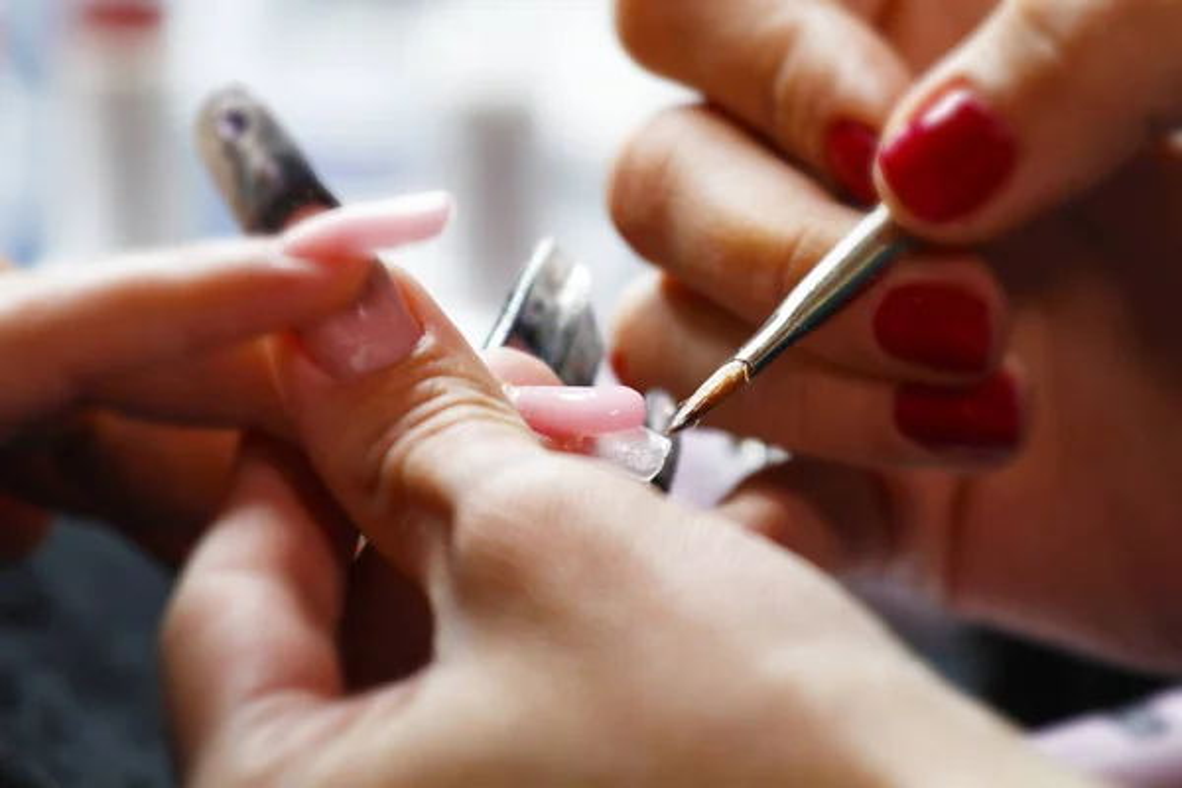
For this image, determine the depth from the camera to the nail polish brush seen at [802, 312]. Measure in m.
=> 0.275 m, roughly.
